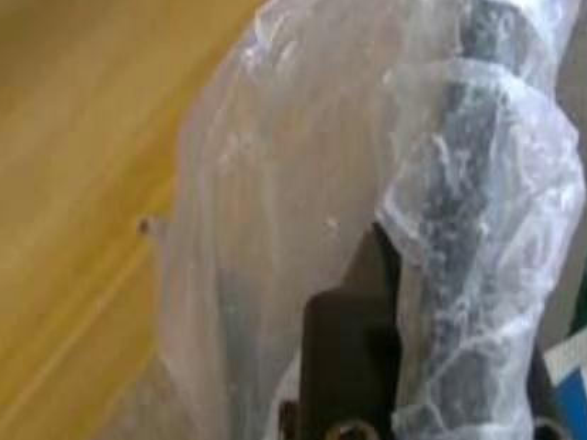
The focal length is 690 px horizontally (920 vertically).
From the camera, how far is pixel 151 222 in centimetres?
46.8

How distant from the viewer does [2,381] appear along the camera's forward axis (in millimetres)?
420

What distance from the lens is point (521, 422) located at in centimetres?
9.7

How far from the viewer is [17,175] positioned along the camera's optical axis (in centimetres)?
48.8

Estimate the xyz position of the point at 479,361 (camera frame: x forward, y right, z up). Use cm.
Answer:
(9.7, 2.7, -1.5)

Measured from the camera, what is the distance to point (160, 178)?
0.484 meters

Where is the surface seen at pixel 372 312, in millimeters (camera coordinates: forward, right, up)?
(117, 14, -12)

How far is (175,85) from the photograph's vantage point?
0.520m

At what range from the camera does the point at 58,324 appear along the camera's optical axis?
436 millimetres

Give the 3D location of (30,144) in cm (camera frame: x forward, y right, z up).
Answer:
(49.9, -18.3, 3.9)

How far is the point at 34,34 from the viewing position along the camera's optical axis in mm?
547

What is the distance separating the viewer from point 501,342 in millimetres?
98

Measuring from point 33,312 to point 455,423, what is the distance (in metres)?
0.391

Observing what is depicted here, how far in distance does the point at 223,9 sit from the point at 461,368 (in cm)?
48.3
